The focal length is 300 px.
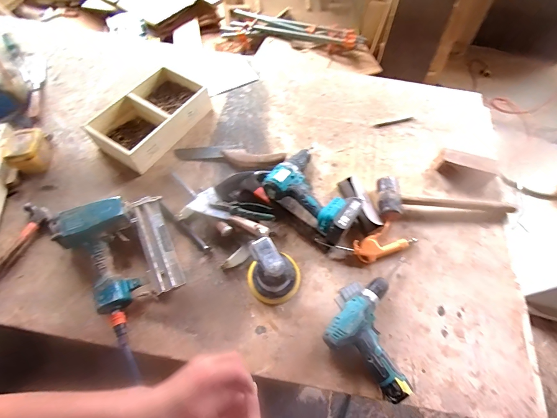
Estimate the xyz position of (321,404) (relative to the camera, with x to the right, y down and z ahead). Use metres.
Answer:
(0.178, 0.802, 1.238)

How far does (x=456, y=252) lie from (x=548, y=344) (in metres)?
1.235

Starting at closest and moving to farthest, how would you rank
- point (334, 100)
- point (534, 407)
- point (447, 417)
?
point (534, 407), point (334, 100), point (447, 417)

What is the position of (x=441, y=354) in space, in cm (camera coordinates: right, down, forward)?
(34.8, 30.9, 62.7)

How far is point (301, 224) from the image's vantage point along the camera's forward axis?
744 millimetres

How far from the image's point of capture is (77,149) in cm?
89.7

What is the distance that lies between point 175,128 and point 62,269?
44.0 centimetres

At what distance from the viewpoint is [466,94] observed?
990 mm

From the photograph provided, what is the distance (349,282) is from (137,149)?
619mm

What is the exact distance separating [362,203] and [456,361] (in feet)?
1.275

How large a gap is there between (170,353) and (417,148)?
83.8 centimetres

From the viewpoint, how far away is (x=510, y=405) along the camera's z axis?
587mm

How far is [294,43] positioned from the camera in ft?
6.347

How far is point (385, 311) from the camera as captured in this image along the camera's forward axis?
667 mm

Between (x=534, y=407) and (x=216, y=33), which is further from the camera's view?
(x=216, y=33)

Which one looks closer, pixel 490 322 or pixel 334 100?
pixel 490 322

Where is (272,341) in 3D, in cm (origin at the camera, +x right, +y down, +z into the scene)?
(-1.2, 27.9, 63.3)

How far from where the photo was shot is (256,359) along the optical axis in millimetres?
618

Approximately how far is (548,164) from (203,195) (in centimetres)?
231.7

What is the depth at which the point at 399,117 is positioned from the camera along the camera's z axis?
939 mm

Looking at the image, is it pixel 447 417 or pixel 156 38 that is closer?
pixel 447 417

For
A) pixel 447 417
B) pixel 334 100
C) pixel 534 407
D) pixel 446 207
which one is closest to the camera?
pixel 534 407

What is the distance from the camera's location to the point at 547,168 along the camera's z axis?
1894 mm
